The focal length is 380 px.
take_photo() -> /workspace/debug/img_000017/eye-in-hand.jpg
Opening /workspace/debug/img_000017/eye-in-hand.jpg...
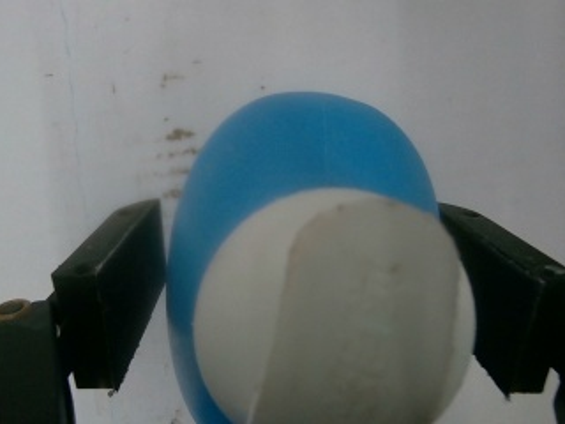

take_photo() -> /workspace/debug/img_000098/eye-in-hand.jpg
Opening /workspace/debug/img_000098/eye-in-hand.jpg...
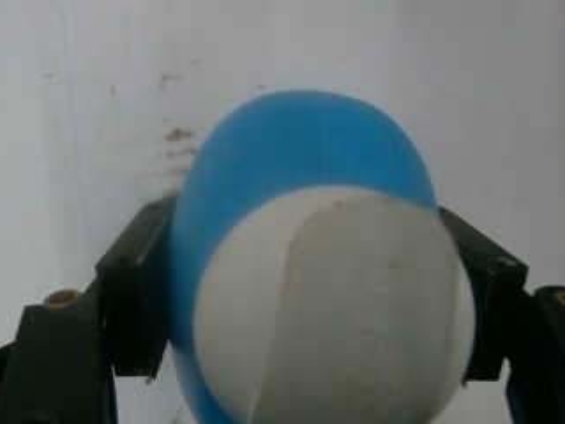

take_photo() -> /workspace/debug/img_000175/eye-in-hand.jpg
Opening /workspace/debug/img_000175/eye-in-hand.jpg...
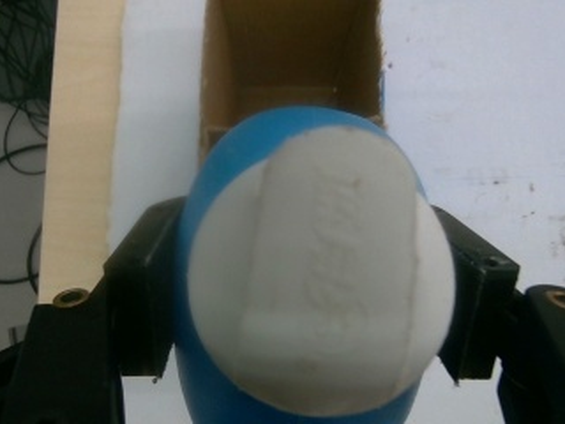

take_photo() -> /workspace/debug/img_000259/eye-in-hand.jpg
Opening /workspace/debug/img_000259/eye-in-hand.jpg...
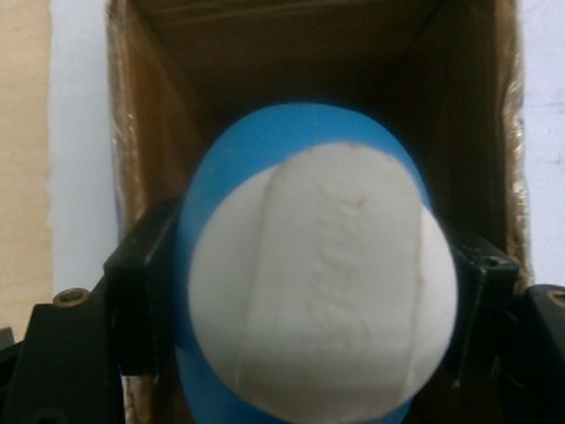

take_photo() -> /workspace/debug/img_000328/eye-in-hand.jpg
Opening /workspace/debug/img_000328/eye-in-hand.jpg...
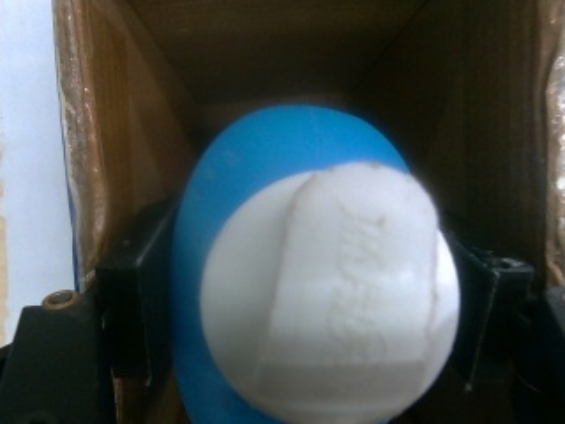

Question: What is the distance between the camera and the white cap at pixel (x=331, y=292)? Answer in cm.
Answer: 6.2 cm.

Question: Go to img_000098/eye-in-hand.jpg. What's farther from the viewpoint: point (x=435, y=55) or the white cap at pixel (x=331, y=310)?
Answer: Point (x=435, y=55).

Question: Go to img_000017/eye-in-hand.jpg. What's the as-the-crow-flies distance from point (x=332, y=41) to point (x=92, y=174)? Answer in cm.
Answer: 16.2 cm.

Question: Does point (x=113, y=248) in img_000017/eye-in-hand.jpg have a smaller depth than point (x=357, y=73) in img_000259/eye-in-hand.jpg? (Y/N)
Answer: Y.

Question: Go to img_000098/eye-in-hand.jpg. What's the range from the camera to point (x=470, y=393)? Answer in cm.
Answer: 24.6 cm.

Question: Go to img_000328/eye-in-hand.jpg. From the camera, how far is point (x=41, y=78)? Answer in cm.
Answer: 23.7 cm.

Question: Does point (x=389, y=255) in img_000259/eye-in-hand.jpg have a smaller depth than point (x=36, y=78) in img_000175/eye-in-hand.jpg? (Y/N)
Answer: Y.

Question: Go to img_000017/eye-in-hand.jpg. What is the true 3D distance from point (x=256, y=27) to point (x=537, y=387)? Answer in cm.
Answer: 21.1 cm.

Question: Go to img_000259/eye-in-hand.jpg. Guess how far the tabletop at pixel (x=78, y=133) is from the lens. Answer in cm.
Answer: 27.1 cm.

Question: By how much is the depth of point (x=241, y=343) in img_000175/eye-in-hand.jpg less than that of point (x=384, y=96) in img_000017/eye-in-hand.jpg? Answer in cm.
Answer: 16.9 cm.

